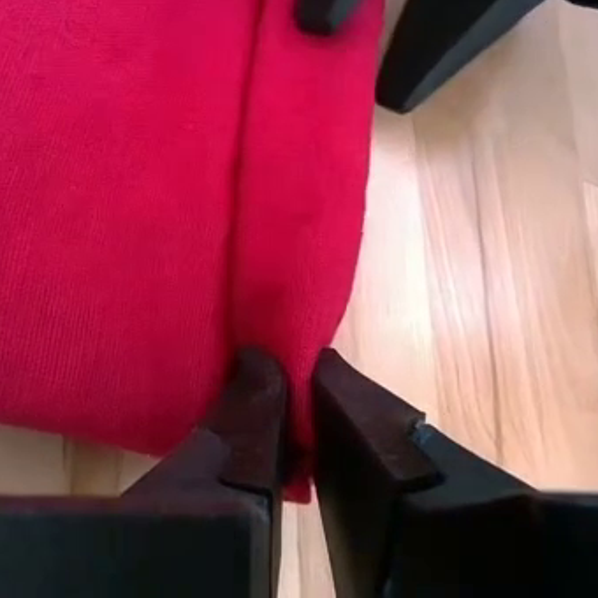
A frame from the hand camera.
Prompt: Please give the horizontal and the vertical move that line up the jaws with the red cloth at (20, 159). Roughly is fine. Reply in plain English.
Response: 45 mm left and 44 mm up, roughly.

